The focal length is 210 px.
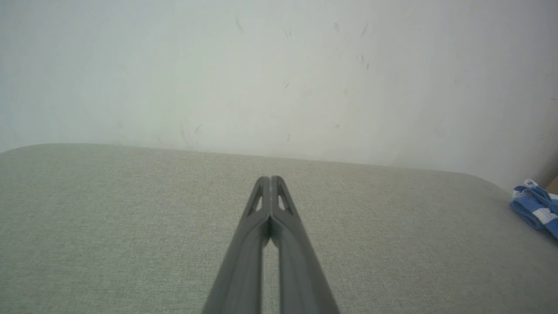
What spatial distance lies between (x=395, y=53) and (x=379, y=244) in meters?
0.430

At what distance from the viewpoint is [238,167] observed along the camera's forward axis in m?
0.369

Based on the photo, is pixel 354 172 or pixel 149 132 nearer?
pixel 354 172

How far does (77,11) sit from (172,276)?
0.497 m

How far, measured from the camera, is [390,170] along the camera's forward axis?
0.418m

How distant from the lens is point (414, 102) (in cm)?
55.0

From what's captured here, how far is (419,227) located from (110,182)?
1.377 ft

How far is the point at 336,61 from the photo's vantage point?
476 millimetres

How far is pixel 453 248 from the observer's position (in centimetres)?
25.7

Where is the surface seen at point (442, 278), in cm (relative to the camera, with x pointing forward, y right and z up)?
(22.0, 17.4, -13.7)

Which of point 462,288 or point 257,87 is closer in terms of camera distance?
point 462,288

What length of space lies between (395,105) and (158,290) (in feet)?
1.953

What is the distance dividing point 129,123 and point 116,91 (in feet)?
0.243

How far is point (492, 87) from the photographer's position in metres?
0.552

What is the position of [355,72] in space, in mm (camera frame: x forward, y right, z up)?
(495, 179, 178)

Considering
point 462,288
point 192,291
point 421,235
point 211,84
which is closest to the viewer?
point 192,291

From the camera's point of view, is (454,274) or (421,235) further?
(421,235)

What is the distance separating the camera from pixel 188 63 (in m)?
0.445

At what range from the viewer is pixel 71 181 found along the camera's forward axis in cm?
27.8

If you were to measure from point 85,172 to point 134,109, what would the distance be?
217 mm

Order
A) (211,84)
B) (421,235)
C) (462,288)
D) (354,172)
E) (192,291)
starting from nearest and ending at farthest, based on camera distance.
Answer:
(192,291) < (462,288) < (421,235) < (354,172) < (211,84)

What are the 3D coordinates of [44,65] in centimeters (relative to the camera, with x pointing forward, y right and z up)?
(41.0, -47.3, 17.1)

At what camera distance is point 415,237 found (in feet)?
0.871
